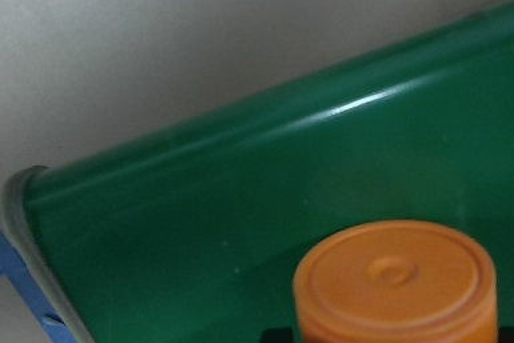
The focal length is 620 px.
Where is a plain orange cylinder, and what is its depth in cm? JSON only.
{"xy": [393, 296], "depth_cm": 13.6}
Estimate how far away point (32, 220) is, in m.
0.164
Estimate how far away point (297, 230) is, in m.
0.165
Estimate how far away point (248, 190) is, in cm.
16.1
